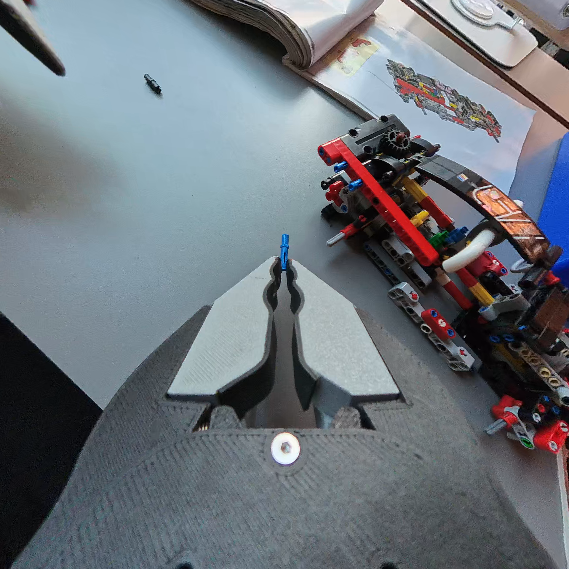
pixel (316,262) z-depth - 17.8 centimeters
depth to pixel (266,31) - 23.0 centimeters
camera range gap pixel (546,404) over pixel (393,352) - 7.1 centimeters
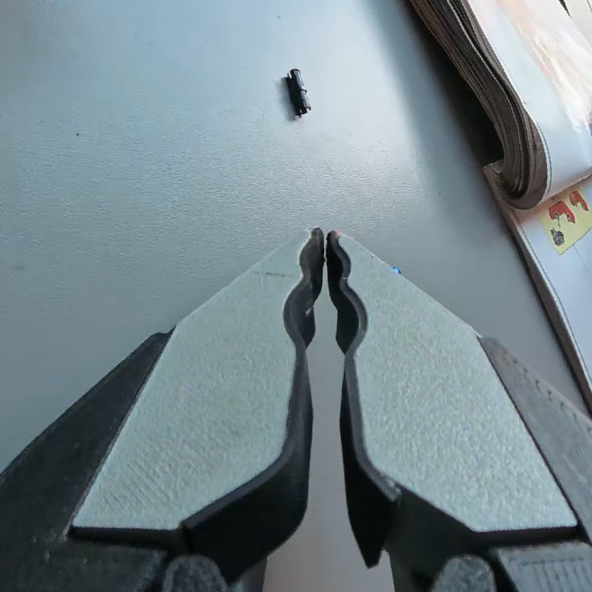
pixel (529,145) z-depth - 26.0 centimeters
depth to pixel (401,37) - 26.2 centimeters
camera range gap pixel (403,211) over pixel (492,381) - 13.8 centimeters
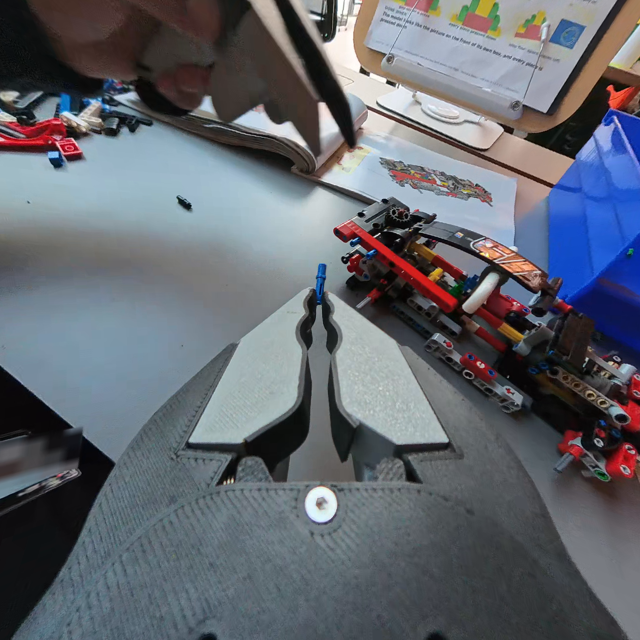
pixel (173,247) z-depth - 22.6 centimeters
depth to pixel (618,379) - 17.1 centimeters
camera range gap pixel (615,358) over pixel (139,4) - 6.1 centimeters
